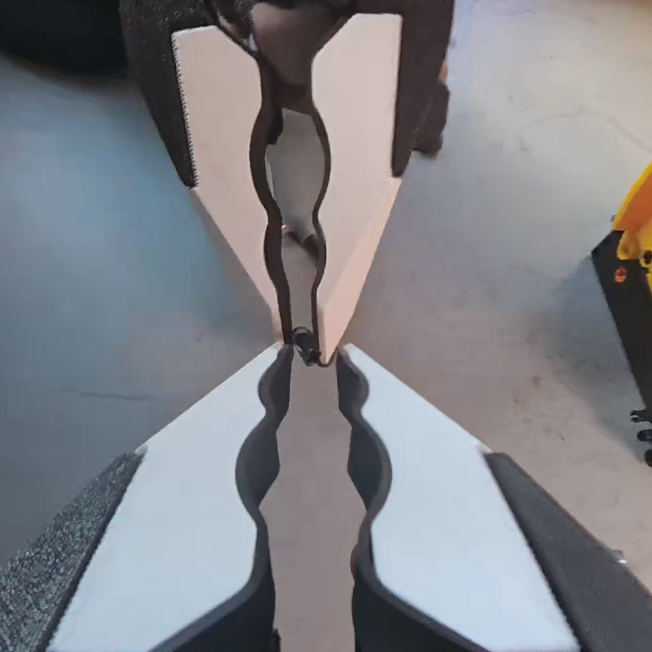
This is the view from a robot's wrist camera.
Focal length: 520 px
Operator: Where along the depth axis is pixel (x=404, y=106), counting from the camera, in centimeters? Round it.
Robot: 16cm.
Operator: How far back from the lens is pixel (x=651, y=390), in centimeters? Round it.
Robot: 22cm.
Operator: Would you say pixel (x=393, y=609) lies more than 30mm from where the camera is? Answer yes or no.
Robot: Yes.
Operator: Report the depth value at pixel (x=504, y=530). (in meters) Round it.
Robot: 0.08m.
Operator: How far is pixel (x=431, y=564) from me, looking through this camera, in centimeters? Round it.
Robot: 7cm.
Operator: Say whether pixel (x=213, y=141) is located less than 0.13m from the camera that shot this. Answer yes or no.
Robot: No.
